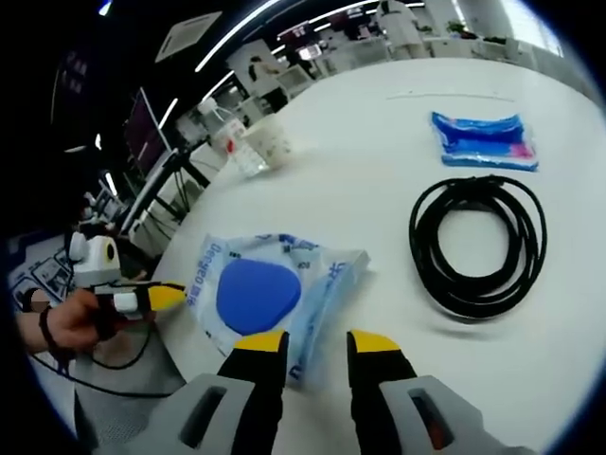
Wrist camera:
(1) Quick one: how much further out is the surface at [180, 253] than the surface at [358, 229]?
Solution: Just about 17.7 cm.
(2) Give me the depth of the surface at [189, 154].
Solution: The camera is 57.3 cm from the surface at [189, 154].
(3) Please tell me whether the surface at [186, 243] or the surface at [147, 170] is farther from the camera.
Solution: The surface at [147, 170] is further.
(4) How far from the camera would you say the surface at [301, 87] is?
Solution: Approximately 211.5 cm.
